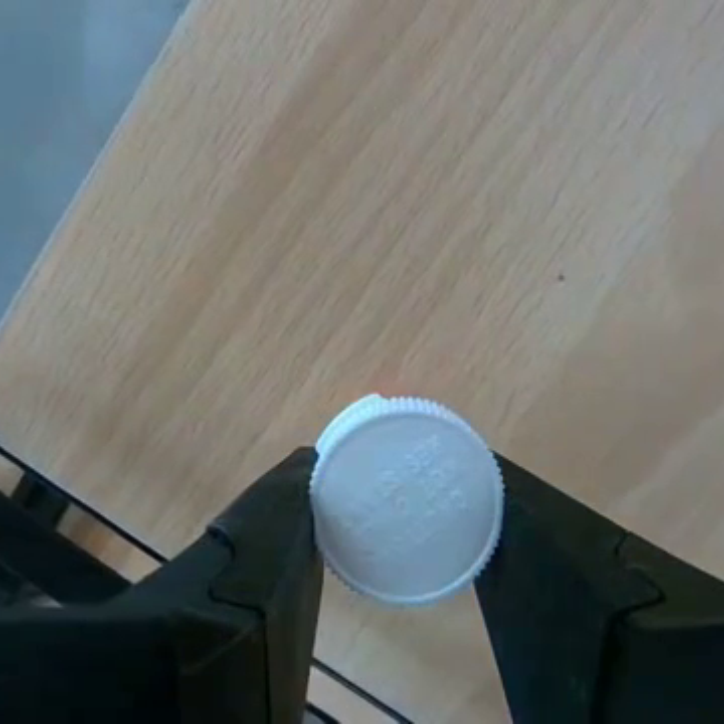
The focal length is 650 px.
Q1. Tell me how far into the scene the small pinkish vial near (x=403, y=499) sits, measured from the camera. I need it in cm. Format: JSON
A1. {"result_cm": 8.7}

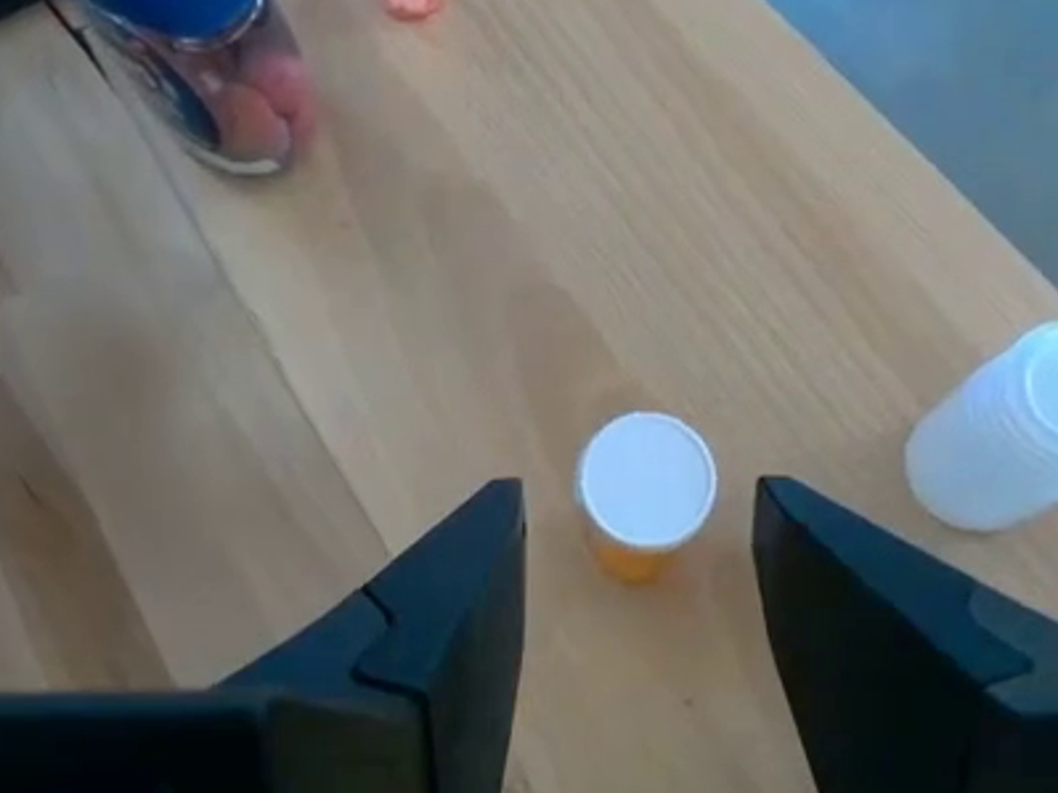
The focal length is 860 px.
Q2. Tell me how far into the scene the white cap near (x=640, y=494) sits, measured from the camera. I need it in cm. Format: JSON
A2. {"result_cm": 16.4}

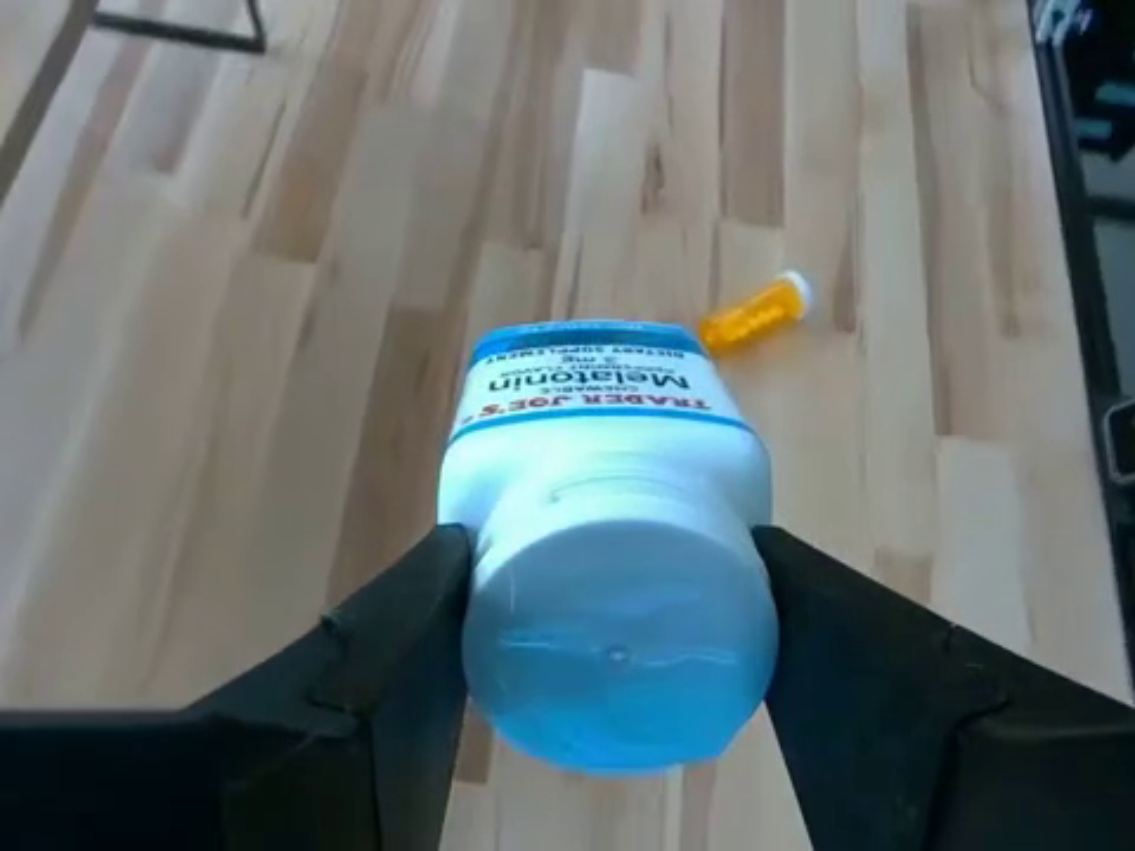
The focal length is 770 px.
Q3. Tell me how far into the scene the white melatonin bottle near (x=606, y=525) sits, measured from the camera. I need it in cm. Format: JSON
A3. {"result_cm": 8.6}

